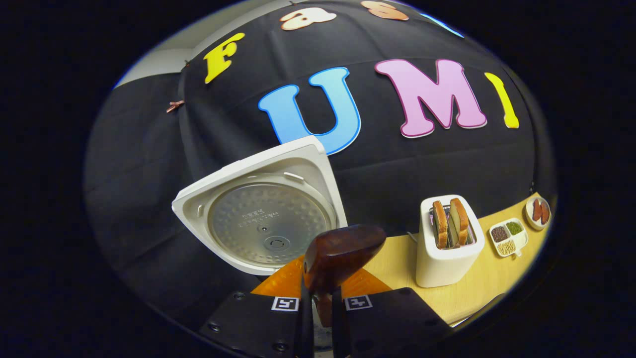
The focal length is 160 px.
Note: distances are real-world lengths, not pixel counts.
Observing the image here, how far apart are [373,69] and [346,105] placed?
173mm

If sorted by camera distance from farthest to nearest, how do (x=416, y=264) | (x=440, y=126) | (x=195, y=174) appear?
(x=195, y=174) > (x=440, y=126) > (x=416, y=264)

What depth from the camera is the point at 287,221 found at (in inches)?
8.32

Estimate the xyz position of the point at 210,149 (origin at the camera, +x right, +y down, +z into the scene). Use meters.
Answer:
(-0.418, -0.146, 0.498)

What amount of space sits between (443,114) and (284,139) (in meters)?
0.53

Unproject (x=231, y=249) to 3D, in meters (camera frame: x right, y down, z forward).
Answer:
(-0.146, 0.127, 0.215)

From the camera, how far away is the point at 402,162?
0.45m

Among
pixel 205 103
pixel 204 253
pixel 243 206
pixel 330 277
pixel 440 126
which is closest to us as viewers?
pixel 330 277

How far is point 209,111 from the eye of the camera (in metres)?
0.44

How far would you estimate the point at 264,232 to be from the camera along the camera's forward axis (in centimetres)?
21.4

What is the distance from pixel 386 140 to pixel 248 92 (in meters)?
0.49

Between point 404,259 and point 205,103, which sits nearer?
point 404,259

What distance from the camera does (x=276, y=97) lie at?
1.418ft

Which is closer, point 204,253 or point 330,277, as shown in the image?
point 330,277

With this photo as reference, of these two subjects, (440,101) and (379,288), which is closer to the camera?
(379,288)

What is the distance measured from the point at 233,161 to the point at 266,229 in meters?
0.42

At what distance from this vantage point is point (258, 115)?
463mm

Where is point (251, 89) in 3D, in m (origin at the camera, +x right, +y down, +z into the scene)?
(-0.234, -0.364, 0.421)

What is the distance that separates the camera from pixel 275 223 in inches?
8.27

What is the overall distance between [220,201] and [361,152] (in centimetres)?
40.9

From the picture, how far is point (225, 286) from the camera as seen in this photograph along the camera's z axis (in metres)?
0.67

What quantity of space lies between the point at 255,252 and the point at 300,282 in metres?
0.18

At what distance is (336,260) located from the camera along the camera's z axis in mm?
61
